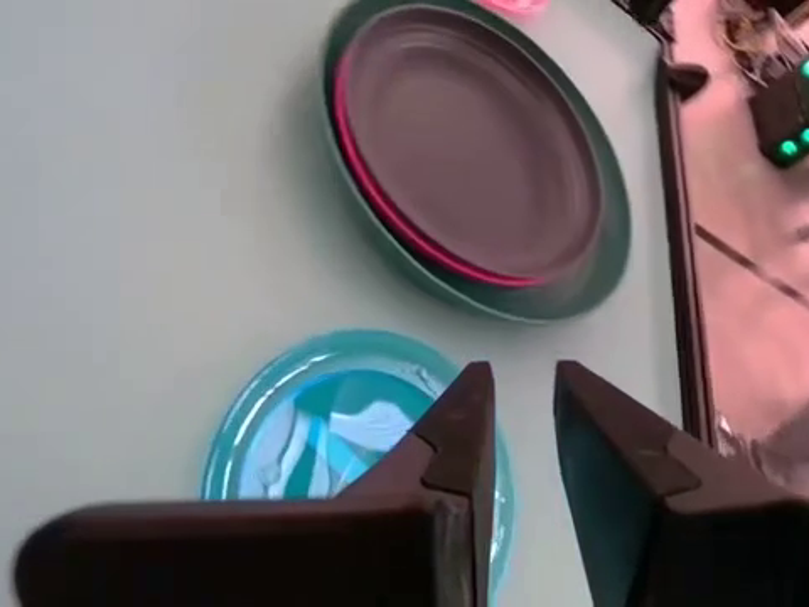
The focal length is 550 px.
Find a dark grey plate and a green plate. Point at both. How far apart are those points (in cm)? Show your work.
Dark grey plate: pixel (472, 144), depth: about 37.3 cm
Green plate: pixel (562, 300), depth: about 35.6 cm
Gap across the image: about 12.1 cm
Depth gap = 37.3 - 35.6 = 1.7 cm
Straight-line distance = sqrt(gap across the image^2 + depth gap^2) = sqrt(12.1^2 + 1.7^2) = 12.2 cm
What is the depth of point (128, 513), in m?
0.036
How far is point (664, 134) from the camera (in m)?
0.580
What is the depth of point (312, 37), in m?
0.352
